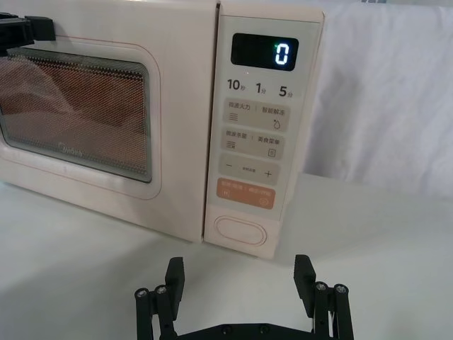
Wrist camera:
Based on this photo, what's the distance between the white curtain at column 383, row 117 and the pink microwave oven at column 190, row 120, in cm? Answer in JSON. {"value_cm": 43.8}
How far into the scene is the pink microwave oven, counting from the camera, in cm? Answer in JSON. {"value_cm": 26.1}
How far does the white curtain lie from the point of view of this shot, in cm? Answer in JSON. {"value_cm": 53.4}
